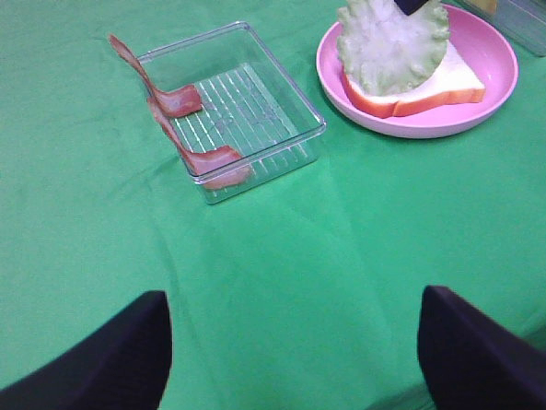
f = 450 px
Lining my fingers up with the bacon seen at 177,103 takes a sideways move of 12.2 cm to the left.
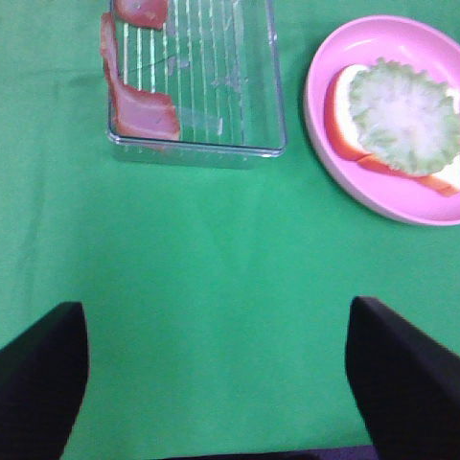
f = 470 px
Lining my fingers up with the bacon seen at 146,114 takes a sideways move of 5.2 cm to the left.
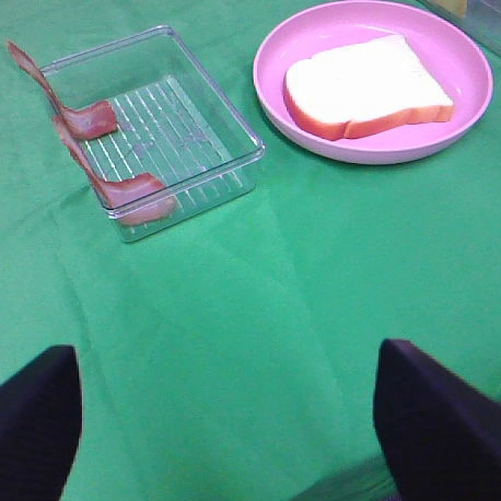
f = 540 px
Lining my fingers up with the bacon seen at 94,120 takes a sideways move of 11.6 cm to the left.
